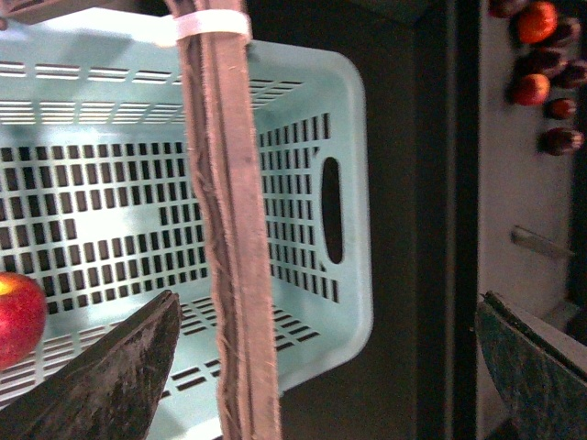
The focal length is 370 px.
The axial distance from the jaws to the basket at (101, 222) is 244 millimeters.
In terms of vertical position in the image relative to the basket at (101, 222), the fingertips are further down.
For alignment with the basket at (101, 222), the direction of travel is left.
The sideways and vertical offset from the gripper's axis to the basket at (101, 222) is 206 millimeters to the left and 118 millimeters down.
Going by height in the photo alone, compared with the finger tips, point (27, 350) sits lower.
